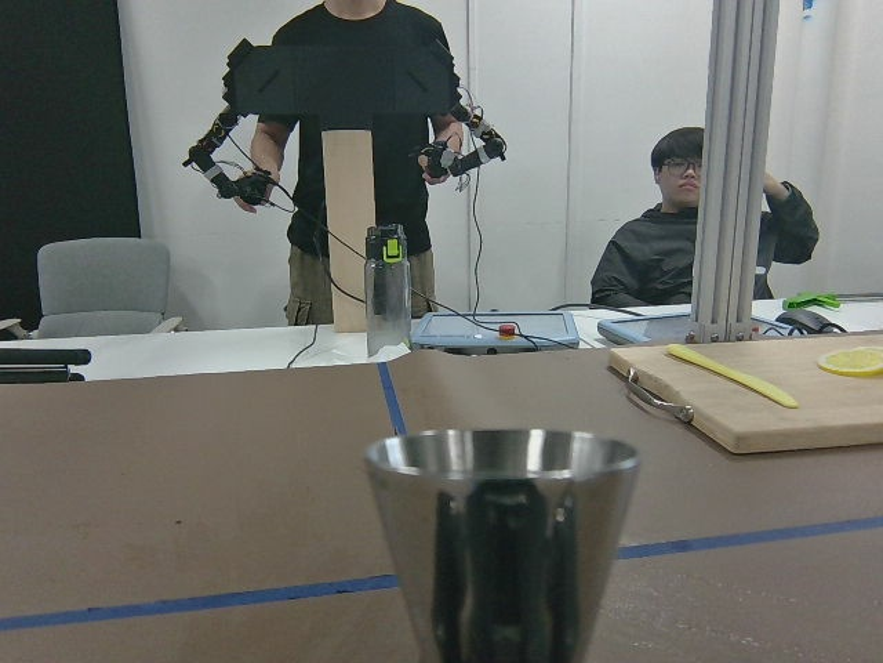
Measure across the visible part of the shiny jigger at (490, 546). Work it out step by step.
True span: about 7.8 cm
Endpoints: (389, 546), (616, 546)
Apparent span = 616 - 389 = 227 px
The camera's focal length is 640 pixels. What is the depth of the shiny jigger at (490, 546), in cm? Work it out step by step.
Depth = focal length * true span / apparent span = 640 * 7.8 / 227 = 22.0 cm
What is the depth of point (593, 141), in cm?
266.2
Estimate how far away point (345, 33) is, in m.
1.599
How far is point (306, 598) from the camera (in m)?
0.312
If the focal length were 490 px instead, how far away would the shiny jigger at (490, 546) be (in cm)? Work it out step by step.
Depth = focal length * true span / apparent span = 490 * 7.8 / 227 = 16.8 cm
